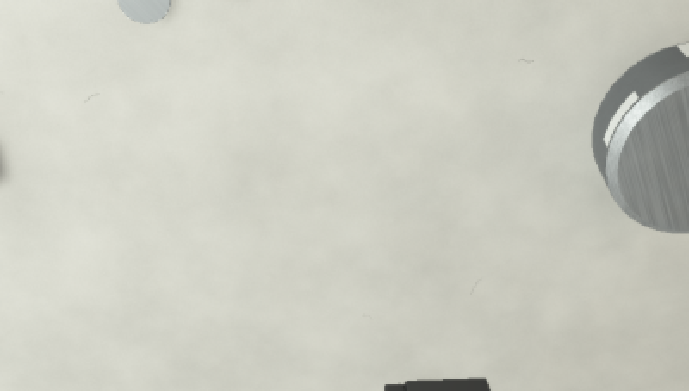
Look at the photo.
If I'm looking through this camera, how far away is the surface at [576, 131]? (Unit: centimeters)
It's about 42.1cm away.
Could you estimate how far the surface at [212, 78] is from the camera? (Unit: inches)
Its depth is about 15.9in.
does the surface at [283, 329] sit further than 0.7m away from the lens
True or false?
False.
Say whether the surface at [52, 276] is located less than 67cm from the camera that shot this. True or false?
True.
